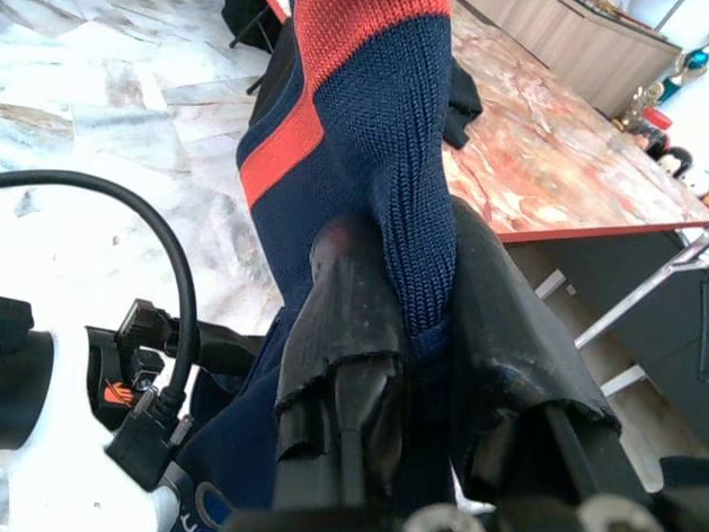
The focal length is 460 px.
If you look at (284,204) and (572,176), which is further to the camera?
(572,176)

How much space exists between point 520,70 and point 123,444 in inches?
49.46

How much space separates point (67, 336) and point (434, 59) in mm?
198

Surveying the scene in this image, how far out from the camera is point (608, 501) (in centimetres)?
6.2

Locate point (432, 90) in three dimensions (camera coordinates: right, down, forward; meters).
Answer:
(0.011, -0.025, 0.066)

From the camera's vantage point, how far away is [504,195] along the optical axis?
1.974ft

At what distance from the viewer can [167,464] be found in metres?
0.174

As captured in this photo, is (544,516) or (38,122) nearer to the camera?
(544,516)

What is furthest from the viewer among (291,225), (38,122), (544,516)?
(38,122)

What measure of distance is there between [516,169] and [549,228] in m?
0.140

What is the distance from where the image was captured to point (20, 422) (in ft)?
0.587

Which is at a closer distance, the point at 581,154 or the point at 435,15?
the point at 435,15

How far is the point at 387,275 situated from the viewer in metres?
0.064

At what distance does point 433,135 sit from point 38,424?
0.643ft

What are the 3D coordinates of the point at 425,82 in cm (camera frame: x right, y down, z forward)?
(1.0, -2.6, 6.5)

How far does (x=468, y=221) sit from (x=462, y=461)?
0.036m

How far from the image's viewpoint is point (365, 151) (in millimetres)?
70

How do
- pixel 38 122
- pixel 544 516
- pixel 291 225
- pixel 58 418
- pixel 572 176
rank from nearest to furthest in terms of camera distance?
pixel 544 516
pixel 291 225
pixel 58 418
pixel 572 176
pixel 38 122

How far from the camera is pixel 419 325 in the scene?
0.063 m

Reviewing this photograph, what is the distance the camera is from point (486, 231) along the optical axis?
0.237ft

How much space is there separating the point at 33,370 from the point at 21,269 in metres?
0.917

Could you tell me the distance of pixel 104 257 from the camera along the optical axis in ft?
3.289

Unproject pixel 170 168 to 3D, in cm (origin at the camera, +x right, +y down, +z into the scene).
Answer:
(-50.5, -26.8, 124.9)
